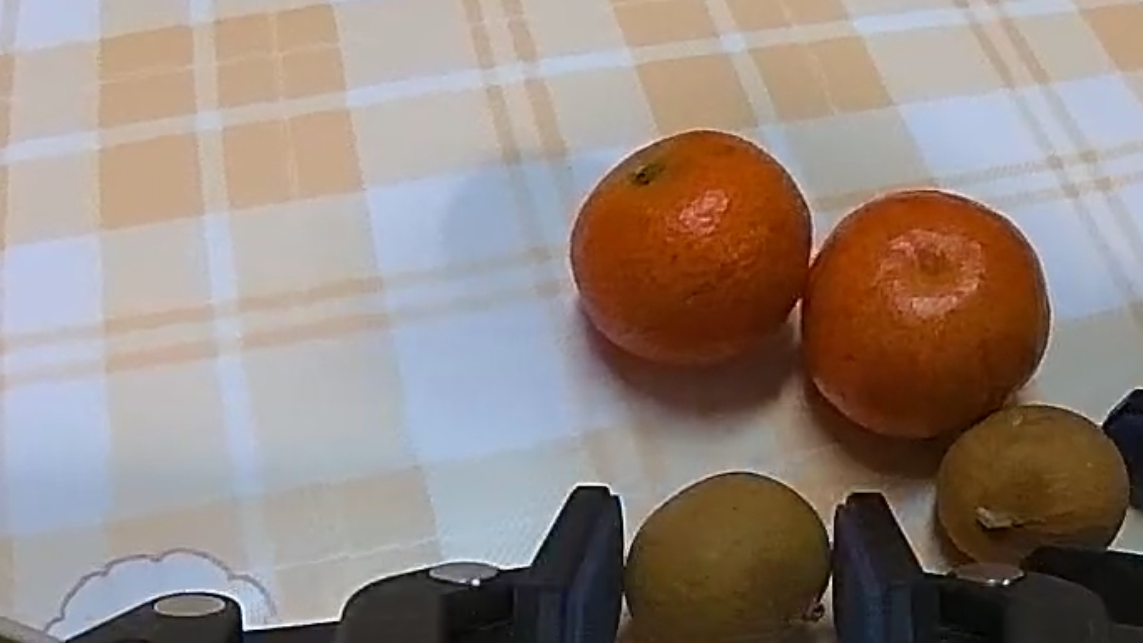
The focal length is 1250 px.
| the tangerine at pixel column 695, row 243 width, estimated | 3.8 centimetres |
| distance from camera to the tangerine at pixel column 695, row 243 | 18.3 centimetres |
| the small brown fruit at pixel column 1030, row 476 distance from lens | 17.6 centimetres |
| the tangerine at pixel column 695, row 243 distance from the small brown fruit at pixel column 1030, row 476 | 6.0 centimetres |
